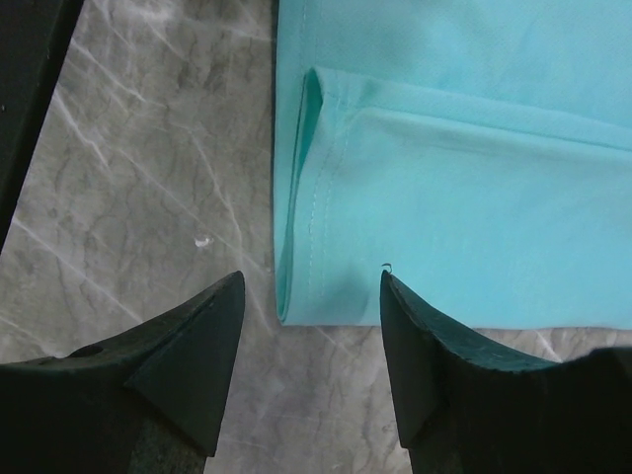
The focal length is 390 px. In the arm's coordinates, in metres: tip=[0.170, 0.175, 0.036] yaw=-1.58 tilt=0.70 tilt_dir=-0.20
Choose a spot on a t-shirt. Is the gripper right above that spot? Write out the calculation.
T-shirt: pixel (474, 197)
Spot straight below the gripper: (303, 267)
Error right in the image ≈ 0.082 m
Error up in the image ≈ 0.030 m
Image right, in the arm's axes = (cos(yaw), sin(yaw)) = (cos(-1.58), sin(-1.58)) = (-0.009, -1.000)
Image up, in the arm's axes = (-sin(yaw), cos(yaw)) = (1.000, -0.009)
Move = error right × image right + error up × image up = 0.082 × (-0.009, -1.000) + 0.030 × (1.000, -0.009) = (0.029, -0.082) m
New position = tip + move = (0.170, 0.175) + (0.029, -0.082) = (0.199, 0.093) m
Distance to move = √(0.029² + (-0.082)²) = 0.087 m
Lined up (within 0.02 m)? 0.087 ≥ 0.02, so no
